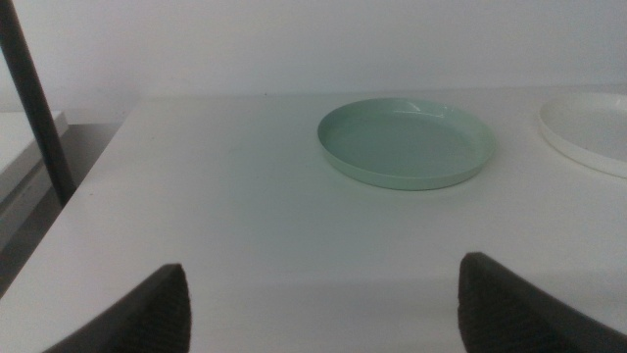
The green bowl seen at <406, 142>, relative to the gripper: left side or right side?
right
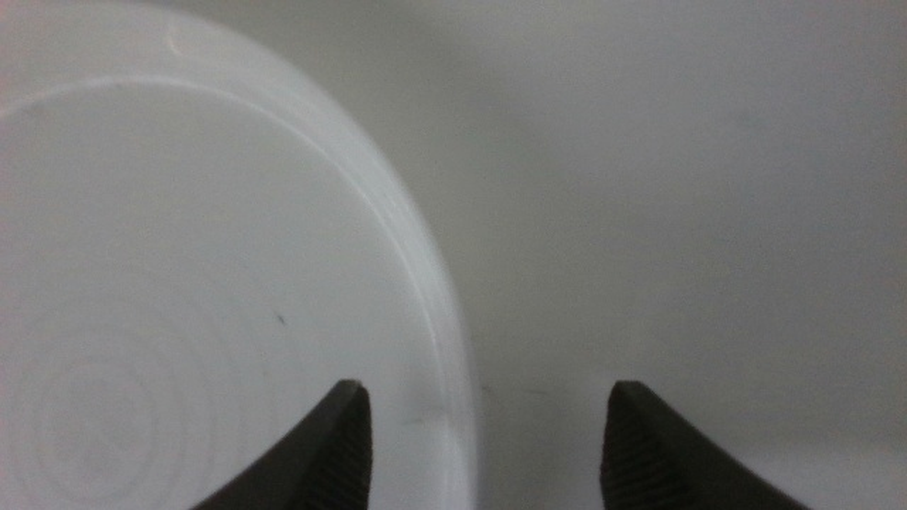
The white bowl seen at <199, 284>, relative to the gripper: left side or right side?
left
